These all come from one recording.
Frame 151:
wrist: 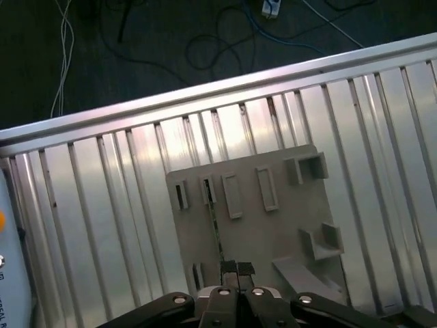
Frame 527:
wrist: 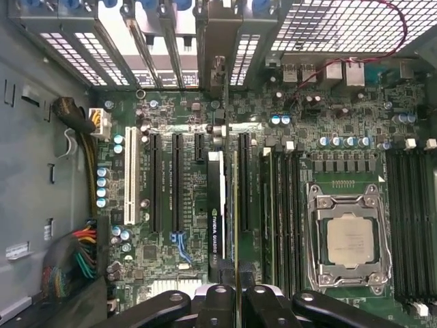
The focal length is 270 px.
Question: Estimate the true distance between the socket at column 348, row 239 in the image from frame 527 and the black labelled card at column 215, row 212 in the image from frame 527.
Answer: Around 141 millimeters

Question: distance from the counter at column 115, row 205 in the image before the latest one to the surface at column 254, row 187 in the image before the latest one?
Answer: Around 188 millimeters

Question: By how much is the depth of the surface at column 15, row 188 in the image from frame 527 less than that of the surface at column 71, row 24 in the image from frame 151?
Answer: 1033 millimeters

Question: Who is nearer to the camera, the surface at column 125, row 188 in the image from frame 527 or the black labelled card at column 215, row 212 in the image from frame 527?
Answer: The black labelled card at column 215, row 212 in the image from frame 527

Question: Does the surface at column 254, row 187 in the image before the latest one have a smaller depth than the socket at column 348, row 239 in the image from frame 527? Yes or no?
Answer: No

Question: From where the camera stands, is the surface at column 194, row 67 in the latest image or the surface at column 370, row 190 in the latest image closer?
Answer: The surface at column 194, row 67 in the latest image

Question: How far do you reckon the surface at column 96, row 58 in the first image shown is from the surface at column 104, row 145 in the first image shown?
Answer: Around 1005 millimeters

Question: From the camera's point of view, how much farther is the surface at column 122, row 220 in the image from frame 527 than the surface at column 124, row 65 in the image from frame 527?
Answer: Around 34 millimeters

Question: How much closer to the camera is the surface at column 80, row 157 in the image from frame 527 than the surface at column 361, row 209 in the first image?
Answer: 143 millimeters

